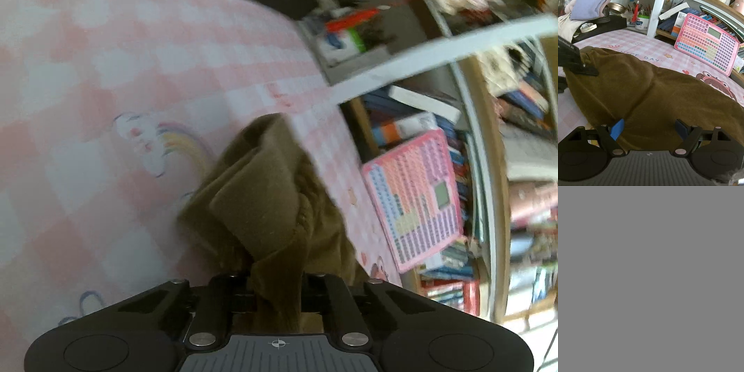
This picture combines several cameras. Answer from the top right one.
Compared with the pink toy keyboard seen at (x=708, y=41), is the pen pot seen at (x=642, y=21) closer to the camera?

no

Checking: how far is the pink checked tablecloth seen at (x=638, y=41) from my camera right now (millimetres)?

The depth is 428 mm.

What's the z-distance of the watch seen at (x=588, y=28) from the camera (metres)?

0.359 m from the camera.

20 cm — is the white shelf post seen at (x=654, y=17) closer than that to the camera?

no

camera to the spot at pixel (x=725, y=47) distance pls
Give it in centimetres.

That's 39.5 cm.

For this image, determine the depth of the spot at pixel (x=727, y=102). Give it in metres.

I'd say 0.228 m.

